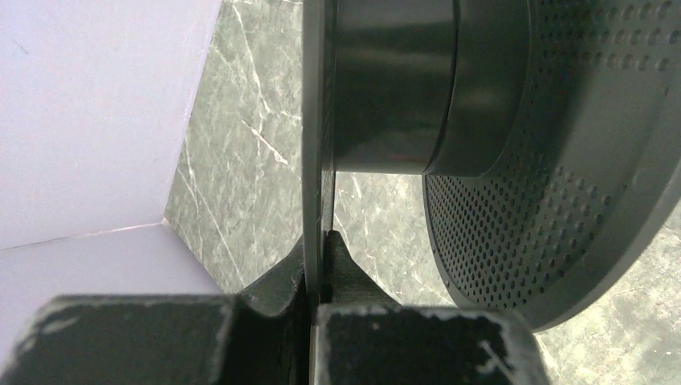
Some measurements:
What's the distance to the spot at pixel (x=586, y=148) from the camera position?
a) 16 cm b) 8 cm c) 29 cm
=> b
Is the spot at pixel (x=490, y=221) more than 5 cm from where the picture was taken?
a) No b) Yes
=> b
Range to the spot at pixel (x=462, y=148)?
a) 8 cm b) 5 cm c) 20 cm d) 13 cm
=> d
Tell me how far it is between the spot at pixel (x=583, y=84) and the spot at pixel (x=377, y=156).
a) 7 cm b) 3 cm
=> a
